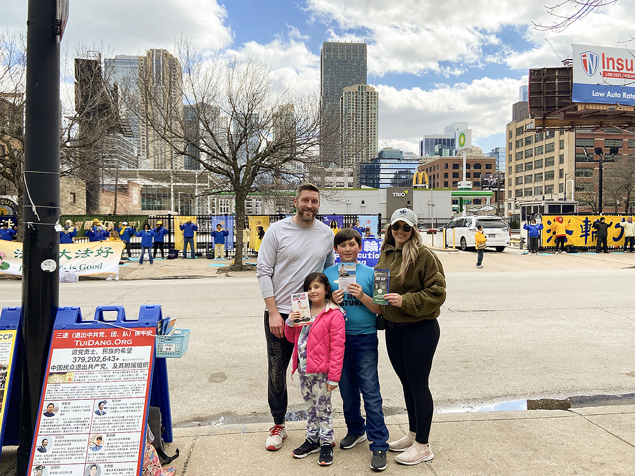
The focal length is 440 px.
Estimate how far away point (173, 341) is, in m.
2.982
